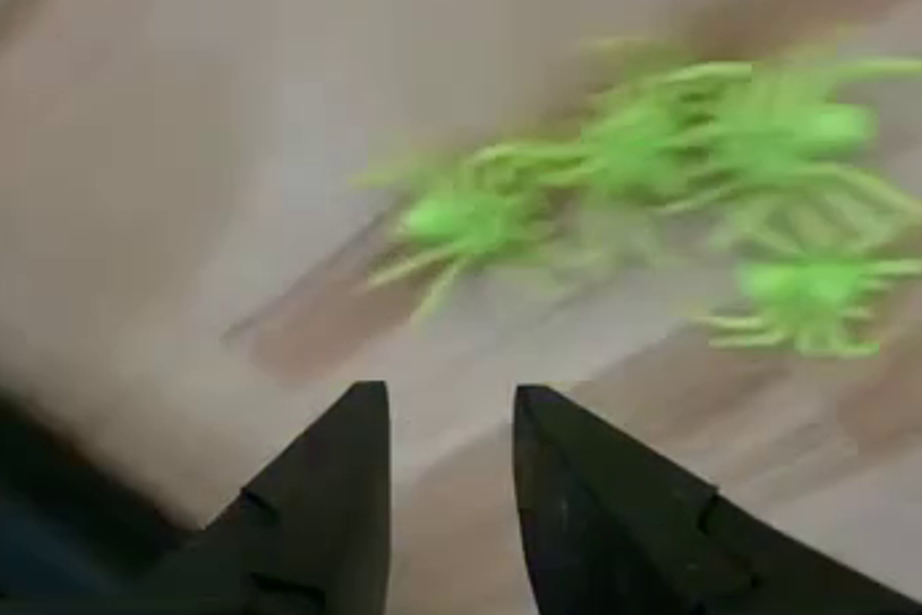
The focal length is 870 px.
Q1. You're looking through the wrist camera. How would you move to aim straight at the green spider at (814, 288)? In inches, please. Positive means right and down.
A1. (2.1, -0.4)

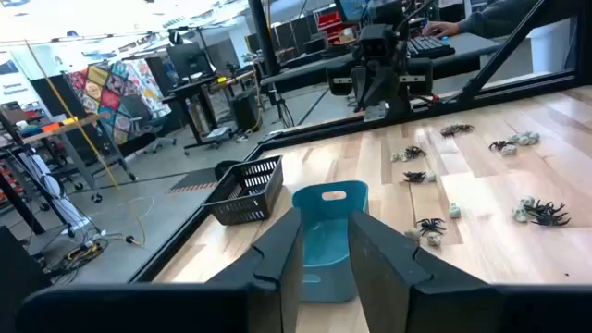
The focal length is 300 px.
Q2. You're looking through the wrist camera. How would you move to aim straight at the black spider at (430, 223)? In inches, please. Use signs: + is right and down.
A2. (5.7, 4.9)

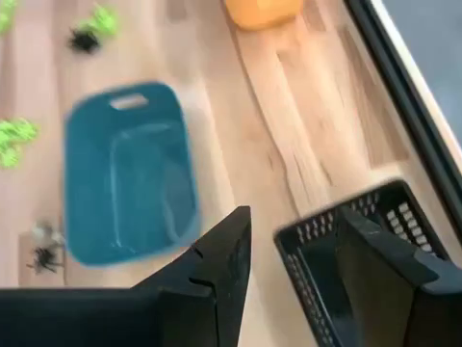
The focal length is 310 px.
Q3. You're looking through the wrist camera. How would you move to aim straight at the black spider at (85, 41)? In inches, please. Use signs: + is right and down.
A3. (-9.3, -2.8)

